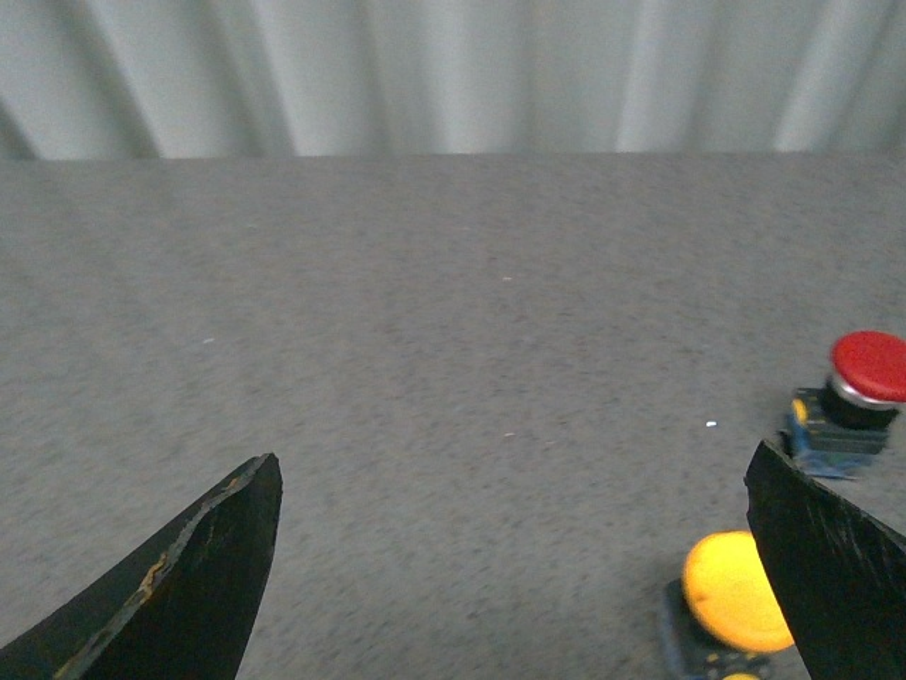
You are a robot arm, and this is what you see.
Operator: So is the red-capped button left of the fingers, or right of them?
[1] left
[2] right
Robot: 2
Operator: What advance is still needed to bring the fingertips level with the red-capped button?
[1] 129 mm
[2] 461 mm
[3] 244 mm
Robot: 1
